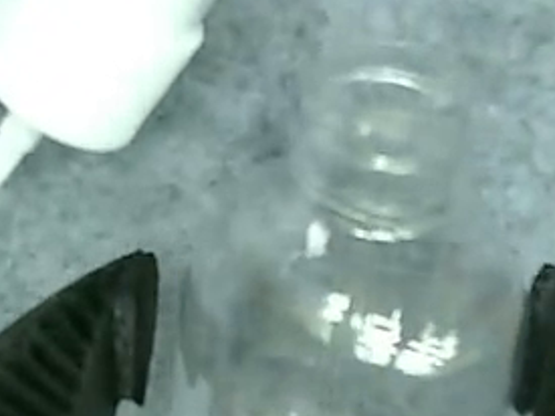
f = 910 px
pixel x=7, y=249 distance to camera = 134 millimetres
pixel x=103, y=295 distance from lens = 113 millimetres
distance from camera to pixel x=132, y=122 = 104 millimetres
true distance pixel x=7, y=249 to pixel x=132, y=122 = 42 millimetres
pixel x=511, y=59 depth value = 117 millimetres
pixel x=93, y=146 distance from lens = 102 millimetres
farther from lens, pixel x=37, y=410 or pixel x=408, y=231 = pixel x=408, y=231
